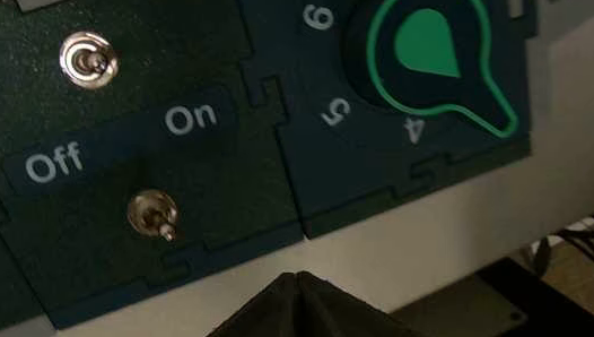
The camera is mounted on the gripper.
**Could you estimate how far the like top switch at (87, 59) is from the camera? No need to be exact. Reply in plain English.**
From where the picture was taken, the like top switch at (87, 59) is about 15 centimeters away.

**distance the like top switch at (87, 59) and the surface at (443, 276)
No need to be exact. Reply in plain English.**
The distance separating the like top switch at (87, 59) and the surface at (443, 276) is roughly 26 centimeters.

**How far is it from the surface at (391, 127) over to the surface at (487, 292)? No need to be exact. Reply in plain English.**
The straight-line distance between the surface at (391, 127) and the surface at (487, 292) is 40 centimeters.

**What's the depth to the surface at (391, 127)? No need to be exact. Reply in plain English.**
The surface at (391, 127) has a depth from the camera of 18 centimeters.

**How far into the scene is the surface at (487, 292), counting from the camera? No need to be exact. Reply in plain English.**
Judging by eye, the surface at (487, 292) is 52 centimeters from the camera.

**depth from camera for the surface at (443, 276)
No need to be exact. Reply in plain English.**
The estimated depth of the surface at (443, 276) from the camera is 33 centimeters.

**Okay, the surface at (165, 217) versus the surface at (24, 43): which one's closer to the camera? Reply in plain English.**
Comparing how far the surface at (165, 217) and the surface at (24, 43) are from the camera, the nearer is the surface at (24, 43).

